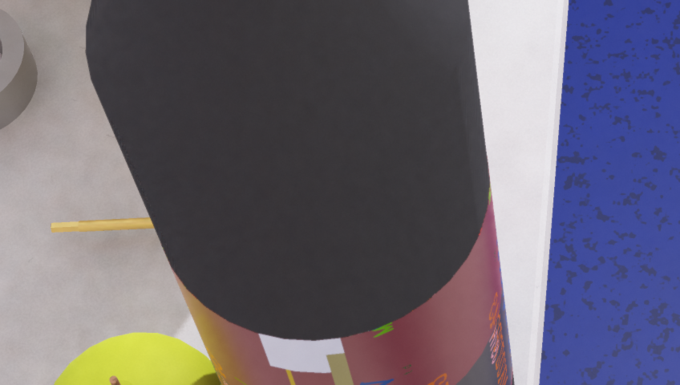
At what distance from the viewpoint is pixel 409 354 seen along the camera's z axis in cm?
50.7

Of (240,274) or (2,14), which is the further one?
(2,14)

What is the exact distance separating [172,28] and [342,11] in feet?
0.117

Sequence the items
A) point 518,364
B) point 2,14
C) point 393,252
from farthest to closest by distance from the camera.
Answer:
point 2,14 → point 518,364 → point 393,252

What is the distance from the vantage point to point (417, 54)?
42.2 centimetres

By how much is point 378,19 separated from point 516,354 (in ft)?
0.850

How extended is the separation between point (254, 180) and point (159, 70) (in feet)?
0.102

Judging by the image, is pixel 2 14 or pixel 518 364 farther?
pixel 2 14

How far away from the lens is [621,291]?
1.479 meters

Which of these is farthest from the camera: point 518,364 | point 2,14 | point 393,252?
point 2,14

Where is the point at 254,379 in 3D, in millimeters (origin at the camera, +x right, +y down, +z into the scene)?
(-23, 50, 523)

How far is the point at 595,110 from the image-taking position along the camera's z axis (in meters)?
1.562

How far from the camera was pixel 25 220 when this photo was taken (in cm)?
70.1

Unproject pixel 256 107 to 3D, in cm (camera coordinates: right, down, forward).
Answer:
(-1.8, -1.8, 41.2)

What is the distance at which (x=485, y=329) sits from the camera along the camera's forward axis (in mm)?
537

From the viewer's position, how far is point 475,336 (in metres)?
0.531

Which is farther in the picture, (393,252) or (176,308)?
(176,308)

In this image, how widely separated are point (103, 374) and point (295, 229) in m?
0.180

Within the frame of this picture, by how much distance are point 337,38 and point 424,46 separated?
24mm

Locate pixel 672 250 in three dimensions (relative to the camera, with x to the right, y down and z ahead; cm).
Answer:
(25.3, 4.4, 149.1)

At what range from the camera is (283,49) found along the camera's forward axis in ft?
1.330

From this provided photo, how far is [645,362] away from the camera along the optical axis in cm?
144.7

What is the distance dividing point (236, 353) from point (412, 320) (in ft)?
0.166
